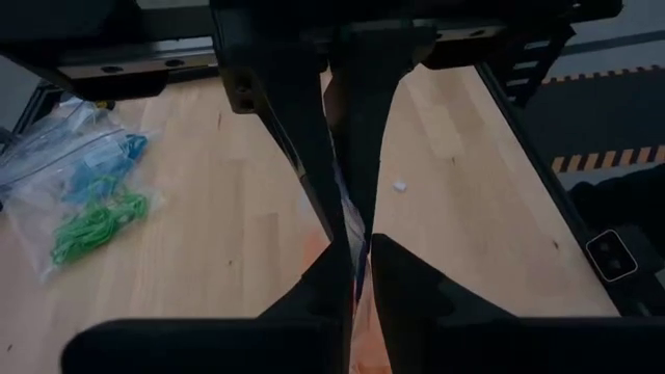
Looking at this photo, what's the depth of point <399, 291>? 7.6 centimetres
Estimate the distance between the camera and point <203, 90>. 56.8 centimetres
I'd like the distance from the camera to point <416, 144>. 46.9 centimetres
Does the camera see point <508, 236> from a shorter distance than point <346, 86>? Yes or no? no
Estimate the camera's range to point <431, 277>. 7.5 centimetres
How far away from the viewer does point <276, 238> sit? 40.6 centimetres
Can you measure point <203, 90> to point <276, 238>? 31.9 centimetres
